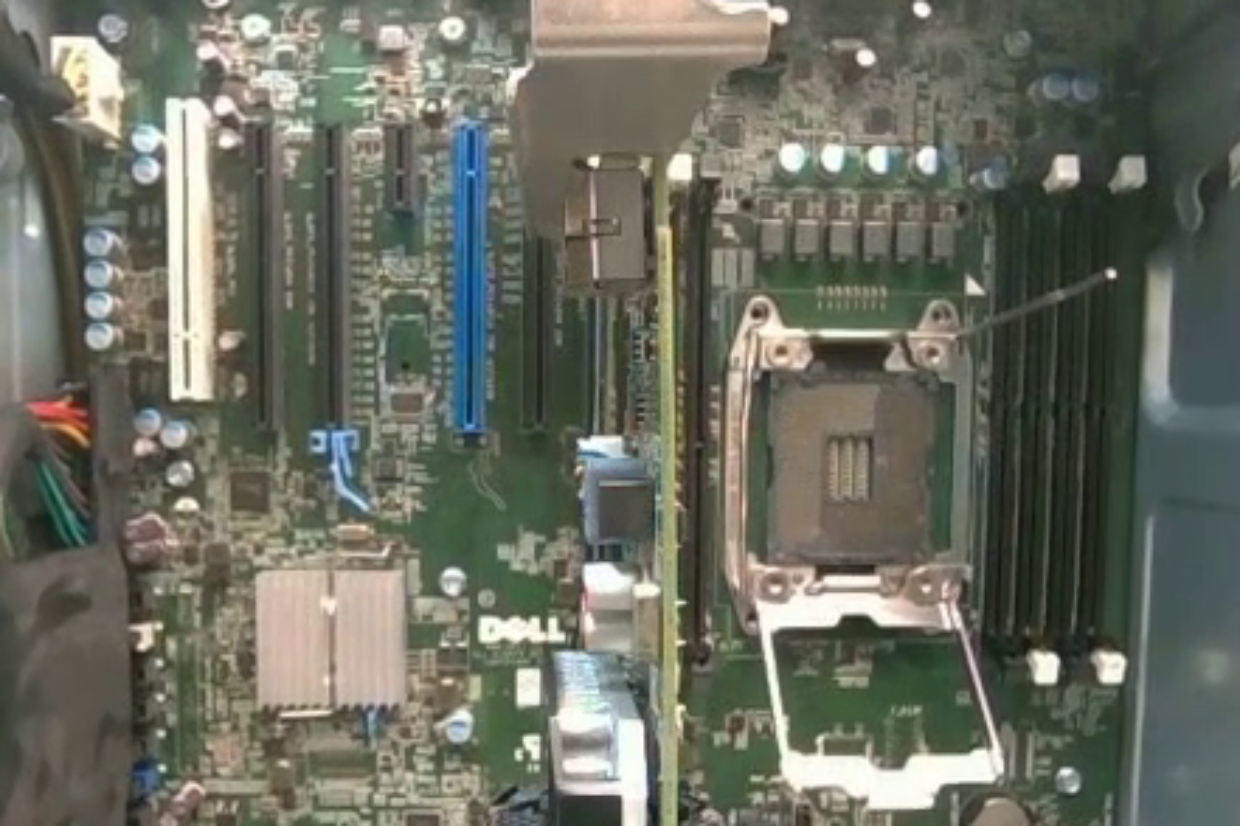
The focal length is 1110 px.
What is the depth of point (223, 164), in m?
0.326
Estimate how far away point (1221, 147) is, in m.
0.304
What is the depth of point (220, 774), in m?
0.342
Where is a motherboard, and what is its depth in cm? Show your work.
Position in the image: (406, 442)
Edge pixels: (133, 480), (1132, 414)
Size in the image = √((1132 − 133)² + (480 − 414)²) = 1001 px
Real size ≈ 30.7 cm
Distance = focal length × real size ÷ size in the image = 1110 × 30.7 ÷ 1001 = 34.0 cm
